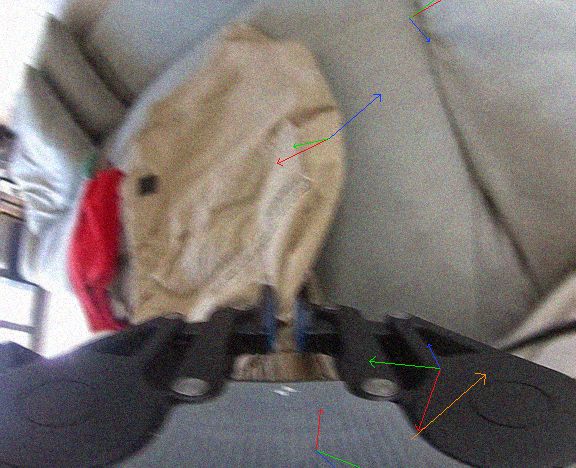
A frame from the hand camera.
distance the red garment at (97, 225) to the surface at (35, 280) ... 55.9 inches
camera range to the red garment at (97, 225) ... 15.4 inches
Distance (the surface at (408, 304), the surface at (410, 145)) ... 4.6 inches
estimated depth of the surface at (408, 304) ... 7.4 inches
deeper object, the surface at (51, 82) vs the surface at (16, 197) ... The surface at (16, 197)
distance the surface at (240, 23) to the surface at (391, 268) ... 21.3 inches
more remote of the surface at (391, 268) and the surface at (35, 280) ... The surface at (35, 280)
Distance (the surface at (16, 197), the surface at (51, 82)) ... 66.7 inches
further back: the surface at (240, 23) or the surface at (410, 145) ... The surface at (240, 23)
